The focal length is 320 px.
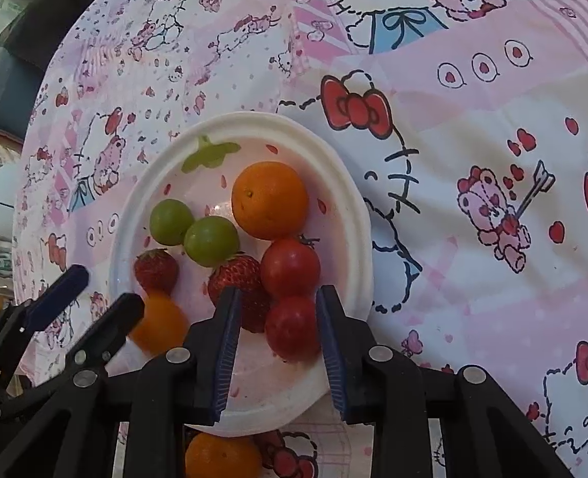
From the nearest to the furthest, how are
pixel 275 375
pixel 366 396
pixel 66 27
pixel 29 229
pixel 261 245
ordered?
pixel 366 396, pixel 275 375, pixel 261 245, pixel 29 229, pixel 66 27

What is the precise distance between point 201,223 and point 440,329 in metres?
0.14

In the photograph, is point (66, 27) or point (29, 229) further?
point (66, 27)

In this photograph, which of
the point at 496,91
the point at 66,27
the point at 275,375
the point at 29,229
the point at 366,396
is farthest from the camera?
the point at 66,27

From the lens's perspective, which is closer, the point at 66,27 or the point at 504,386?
the point at 504,386

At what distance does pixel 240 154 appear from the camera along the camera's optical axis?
0.20 m

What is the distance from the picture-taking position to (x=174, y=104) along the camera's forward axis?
0.777ft

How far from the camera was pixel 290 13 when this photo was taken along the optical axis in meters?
0.19

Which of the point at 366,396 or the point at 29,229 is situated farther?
the point at 29,229

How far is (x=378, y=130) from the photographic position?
5.96 inches

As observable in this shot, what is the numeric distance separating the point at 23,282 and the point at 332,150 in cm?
43.5

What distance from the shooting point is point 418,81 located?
14.0cm

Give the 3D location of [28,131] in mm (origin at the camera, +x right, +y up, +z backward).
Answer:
(-391, 152, -323)

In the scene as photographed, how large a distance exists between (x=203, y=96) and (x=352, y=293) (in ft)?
0.59

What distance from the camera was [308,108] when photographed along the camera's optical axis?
0.17 meters

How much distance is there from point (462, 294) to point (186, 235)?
15.8 centimetres

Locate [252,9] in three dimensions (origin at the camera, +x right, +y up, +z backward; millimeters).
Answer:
(-35, 204, -227)

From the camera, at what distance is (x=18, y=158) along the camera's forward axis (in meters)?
0.58

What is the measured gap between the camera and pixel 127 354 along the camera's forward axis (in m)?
0.20

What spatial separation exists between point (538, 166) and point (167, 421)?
164mm

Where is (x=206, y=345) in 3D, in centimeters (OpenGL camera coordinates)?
(-2.5, -3.1, -8.7)

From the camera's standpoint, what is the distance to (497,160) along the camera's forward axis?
120mm

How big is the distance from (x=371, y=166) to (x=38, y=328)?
21.5 centimetres
